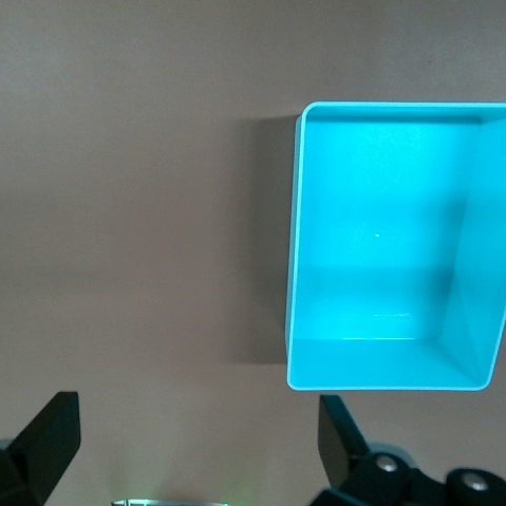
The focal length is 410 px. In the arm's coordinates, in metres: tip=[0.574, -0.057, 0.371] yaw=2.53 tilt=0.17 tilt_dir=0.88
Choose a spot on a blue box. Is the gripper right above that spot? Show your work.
Blue box: pixel (413, 194)
Going straight down, the gripper lands at: (221, 219)
Gap right in the picture ≈ 0.237 m
Gap up in the picture ≈ 0.028 m
Picture right, in the arm's axes = (cos(yaw), sin(yaw)) = (cos(2.53), sin(2.53)) = (-0.819, 0.574)
Picture up, in the arm's axes = (-sin(yaw), cos(yaw)) = (-0.574, -0.819)
Move = gap right × picture right + gap up × picture up = 0.237 × (-0.819, 0.574) + 0.028 × (-0.574, -0.819) = (-0.210, 0.113) m
New position = tip + move = (0.574, -0.057) + (-0.210, 0.113) = (0.364, 0.056) m
Distance to move = √((-0.210)² + 0.113²) = 0.238 m
Lined up (within 0.02 m)? 0.238 ≥ 0.02, so no
